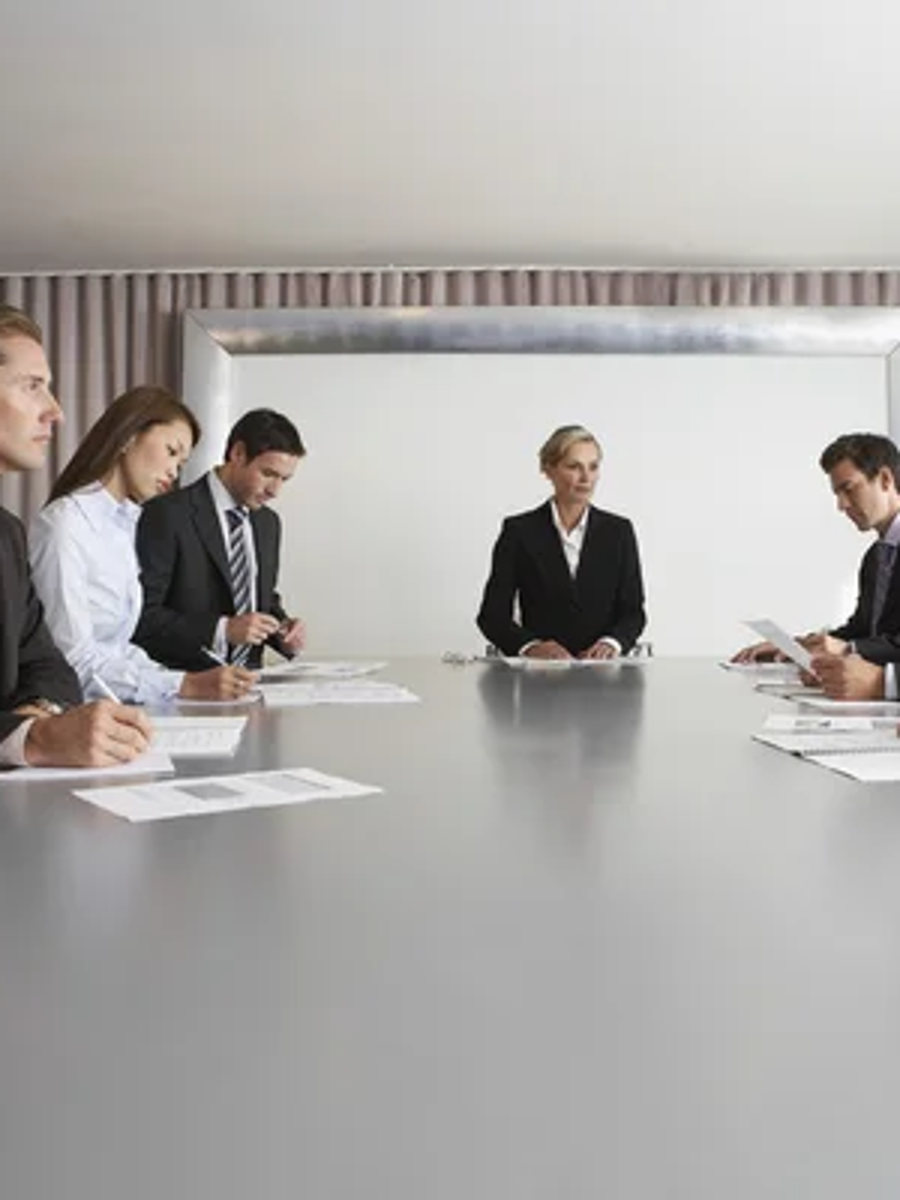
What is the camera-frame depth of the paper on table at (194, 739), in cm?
201.0
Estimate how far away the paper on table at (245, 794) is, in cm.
149.4
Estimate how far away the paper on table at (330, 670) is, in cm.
354.1
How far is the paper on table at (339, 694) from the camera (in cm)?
277.3
